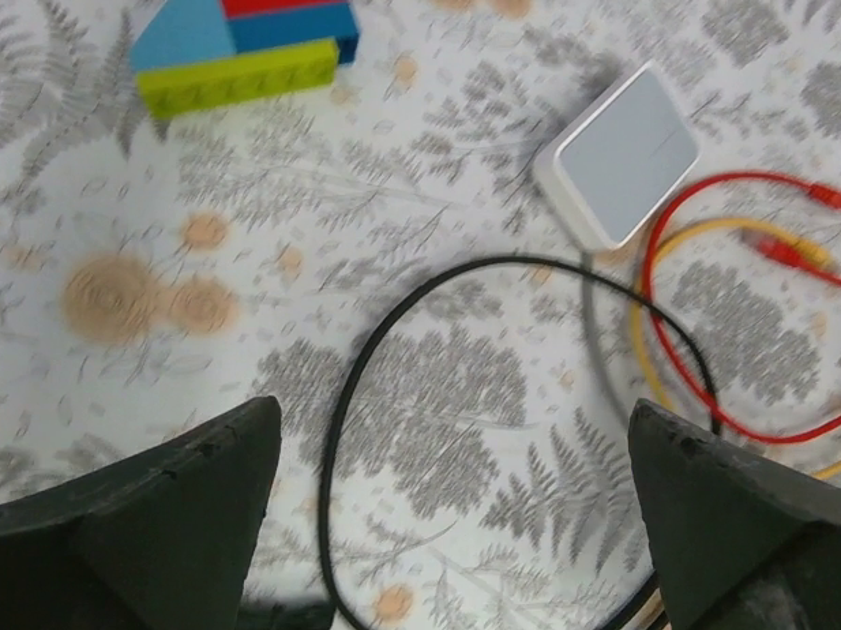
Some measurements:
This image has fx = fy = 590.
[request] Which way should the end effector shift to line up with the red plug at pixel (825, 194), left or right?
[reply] right
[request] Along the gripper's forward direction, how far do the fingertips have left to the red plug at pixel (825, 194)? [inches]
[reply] 10.2 inches
